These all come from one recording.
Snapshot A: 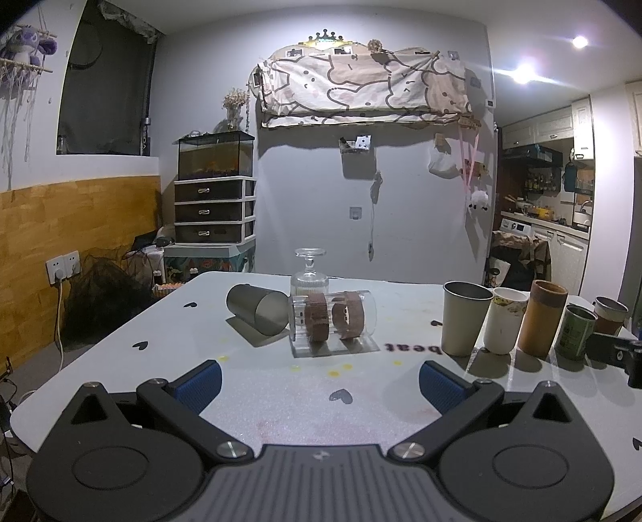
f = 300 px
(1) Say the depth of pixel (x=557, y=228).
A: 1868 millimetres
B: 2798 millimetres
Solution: A: 1868 millimetres
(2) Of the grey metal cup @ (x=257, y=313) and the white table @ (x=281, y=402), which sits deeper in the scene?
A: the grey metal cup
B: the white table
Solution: A: the grey metal cup
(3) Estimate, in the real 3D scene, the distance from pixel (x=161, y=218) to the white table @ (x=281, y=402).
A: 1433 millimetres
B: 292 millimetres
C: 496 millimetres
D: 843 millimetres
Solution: A: 1433 millimetres
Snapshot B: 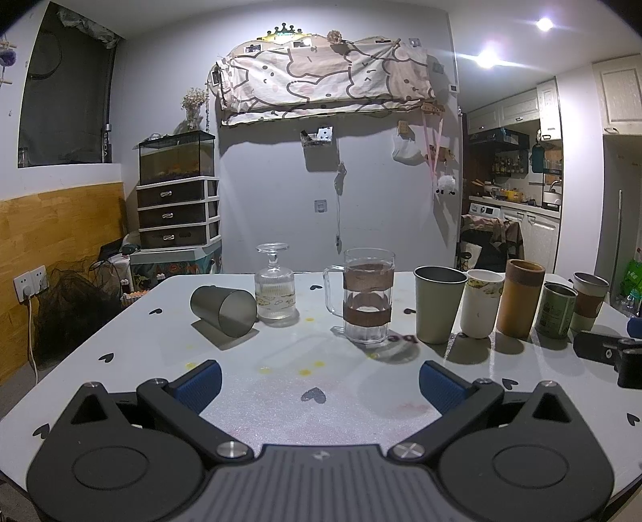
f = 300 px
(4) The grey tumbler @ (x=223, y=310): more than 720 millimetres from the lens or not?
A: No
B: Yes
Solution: A: No
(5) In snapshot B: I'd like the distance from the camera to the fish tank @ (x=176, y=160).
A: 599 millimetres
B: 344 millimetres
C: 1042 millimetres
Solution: C: 1042 millimetres
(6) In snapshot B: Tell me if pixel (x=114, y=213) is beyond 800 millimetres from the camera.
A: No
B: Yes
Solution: B: Yes
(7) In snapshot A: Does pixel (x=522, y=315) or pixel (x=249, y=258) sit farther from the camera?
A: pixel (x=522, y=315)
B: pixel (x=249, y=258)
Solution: B: pixel (x=249, y=258)
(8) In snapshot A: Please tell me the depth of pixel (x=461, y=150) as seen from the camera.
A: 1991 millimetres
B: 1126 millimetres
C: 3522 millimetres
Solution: B: 1126 millimetres
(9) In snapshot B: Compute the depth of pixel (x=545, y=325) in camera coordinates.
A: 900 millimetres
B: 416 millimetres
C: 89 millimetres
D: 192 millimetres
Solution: B: 416 millimetres
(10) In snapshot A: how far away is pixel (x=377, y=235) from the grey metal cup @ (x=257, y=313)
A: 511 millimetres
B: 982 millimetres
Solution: B: 982 millimetres
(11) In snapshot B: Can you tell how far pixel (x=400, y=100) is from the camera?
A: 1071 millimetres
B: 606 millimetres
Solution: A: 1071 millimetres
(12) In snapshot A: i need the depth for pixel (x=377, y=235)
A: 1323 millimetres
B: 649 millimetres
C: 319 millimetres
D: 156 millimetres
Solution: A: 1323 millimetres
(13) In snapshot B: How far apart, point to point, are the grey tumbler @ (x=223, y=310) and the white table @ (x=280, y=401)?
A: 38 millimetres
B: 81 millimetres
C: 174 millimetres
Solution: C: 174 millimetres
